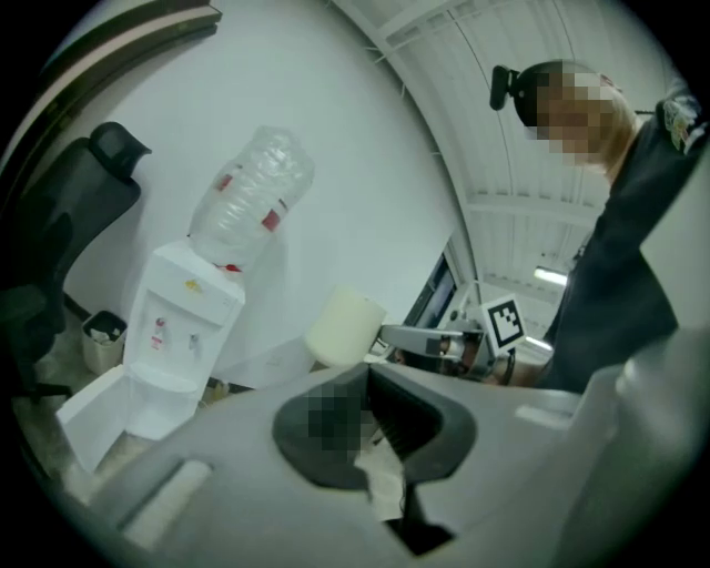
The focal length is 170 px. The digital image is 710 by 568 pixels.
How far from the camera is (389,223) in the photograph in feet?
4.563

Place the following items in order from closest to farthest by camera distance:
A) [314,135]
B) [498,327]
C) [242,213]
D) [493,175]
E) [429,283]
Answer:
[498,327]
[242,213]
[314,135]
[493,175]
[429,283]

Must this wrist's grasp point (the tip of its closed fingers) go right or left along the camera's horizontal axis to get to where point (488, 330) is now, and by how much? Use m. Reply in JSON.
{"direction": "right", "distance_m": 0.138}

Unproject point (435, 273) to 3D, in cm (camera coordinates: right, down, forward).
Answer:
(126.7, -10.4, 276.2)

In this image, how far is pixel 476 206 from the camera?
6.240ft

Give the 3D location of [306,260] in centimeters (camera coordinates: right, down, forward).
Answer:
(-33.8, -12.0, 100.6)

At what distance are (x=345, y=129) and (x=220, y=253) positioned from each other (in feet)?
3.694

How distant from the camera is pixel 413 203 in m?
1.529

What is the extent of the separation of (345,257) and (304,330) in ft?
1.909

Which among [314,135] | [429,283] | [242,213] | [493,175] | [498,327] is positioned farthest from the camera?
[429,283]

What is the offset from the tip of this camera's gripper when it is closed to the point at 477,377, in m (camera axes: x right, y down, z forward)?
(0.130, 0.064, 0.051)

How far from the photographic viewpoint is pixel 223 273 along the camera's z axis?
0.448 meters

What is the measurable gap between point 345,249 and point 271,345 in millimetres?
817

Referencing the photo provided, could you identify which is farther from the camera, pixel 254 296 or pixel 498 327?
pixel 254 296

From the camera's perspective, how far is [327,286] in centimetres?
114.9

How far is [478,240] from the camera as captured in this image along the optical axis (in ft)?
8.497

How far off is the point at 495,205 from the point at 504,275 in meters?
1.963

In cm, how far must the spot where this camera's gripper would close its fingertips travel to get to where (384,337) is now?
10.3

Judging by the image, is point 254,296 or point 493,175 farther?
point 493,175

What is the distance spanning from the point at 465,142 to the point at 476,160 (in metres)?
0.256

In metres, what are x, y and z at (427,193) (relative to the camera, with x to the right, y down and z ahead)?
(0.712, -0.930, 1.640)

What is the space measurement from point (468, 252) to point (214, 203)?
337.2 cm

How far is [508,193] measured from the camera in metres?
1.580

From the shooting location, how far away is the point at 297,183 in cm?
50.9

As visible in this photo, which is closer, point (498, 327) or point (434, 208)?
point (498, 327)

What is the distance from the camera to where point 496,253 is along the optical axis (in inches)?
101.73

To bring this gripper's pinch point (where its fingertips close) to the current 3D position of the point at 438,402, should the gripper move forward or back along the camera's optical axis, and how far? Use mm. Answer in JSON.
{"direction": "back", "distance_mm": 53}
